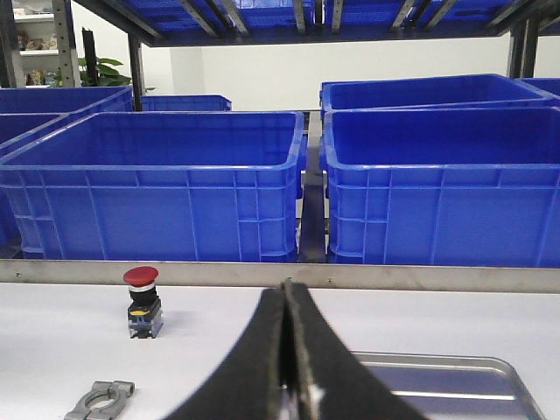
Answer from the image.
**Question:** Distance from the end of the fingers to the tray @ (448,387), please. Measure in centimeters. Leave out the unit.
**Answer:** 36.0

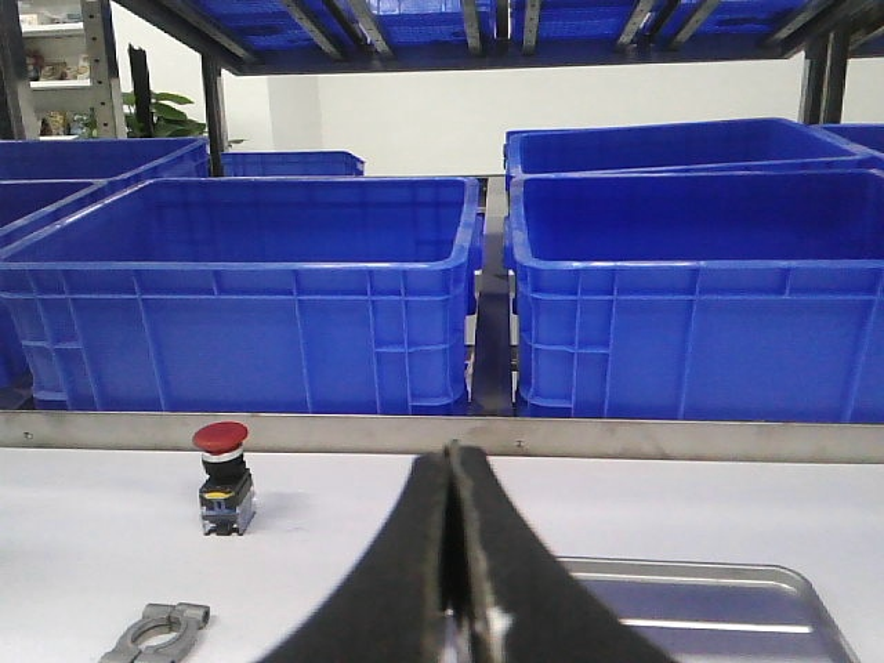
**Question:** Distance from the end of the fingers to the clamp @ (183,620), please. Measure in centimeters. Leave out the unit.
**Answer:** 35.3

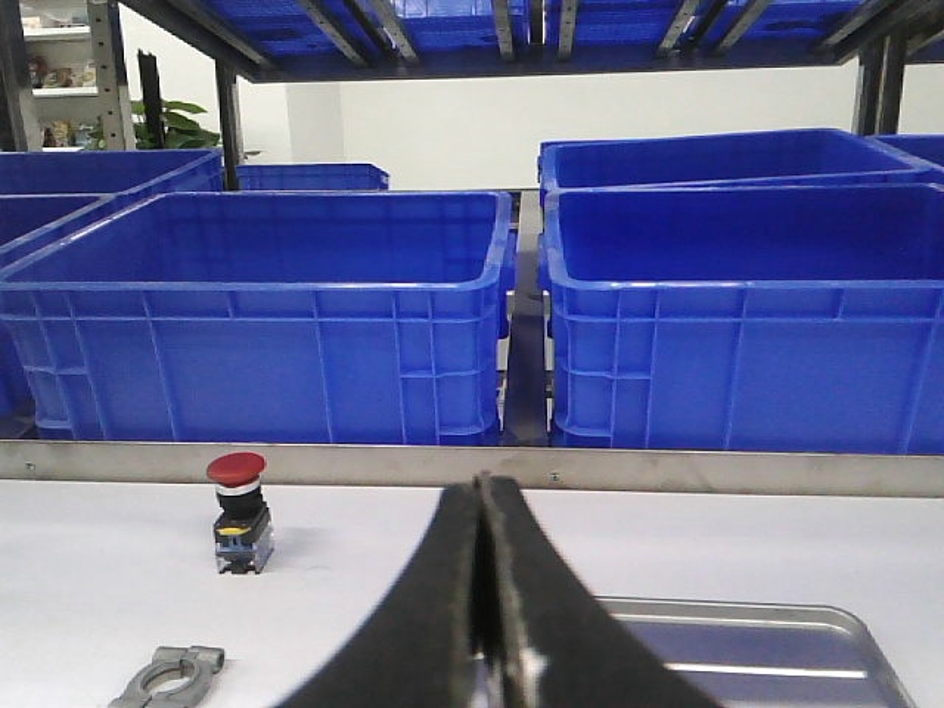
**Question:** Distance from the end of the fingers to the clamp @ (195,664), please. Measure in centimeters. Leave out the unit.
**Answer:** 35.6

